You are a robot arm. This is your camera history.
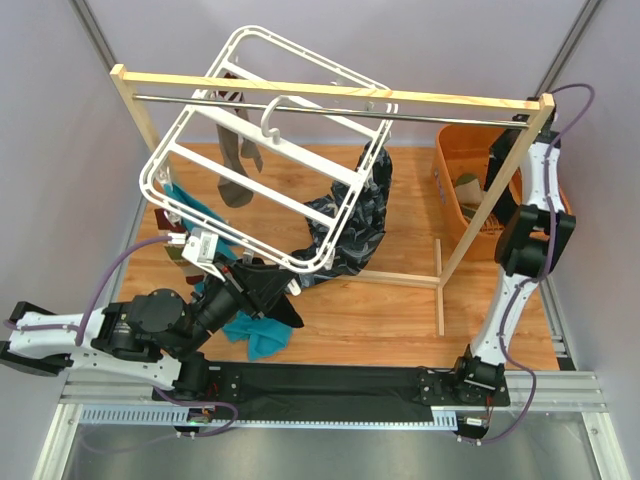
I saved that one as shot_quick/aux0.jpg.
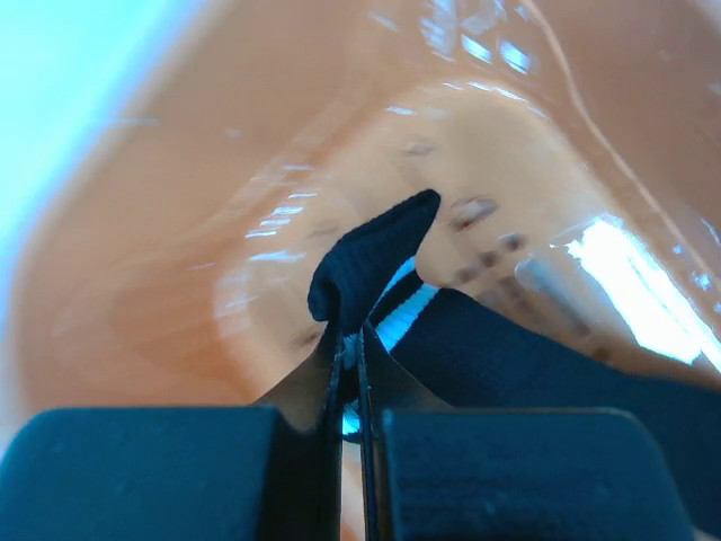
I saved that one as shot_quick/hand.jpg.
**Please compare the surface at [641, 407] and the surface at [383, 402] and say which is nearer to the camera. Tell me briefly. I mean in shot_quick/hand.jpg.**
The surface at [383, 402] is the nearer one.

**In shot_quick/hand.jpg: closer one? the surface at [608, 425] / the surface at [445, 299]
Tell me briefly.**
the surface at [608, 425]

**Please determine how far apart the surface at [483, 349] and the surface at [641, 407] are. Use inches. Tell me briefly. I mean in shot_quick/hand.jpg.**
Somewhere around 3 inches.

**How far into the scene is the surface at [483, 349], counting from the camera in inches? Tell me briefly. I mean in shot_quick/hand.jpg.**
Around 10 inches.

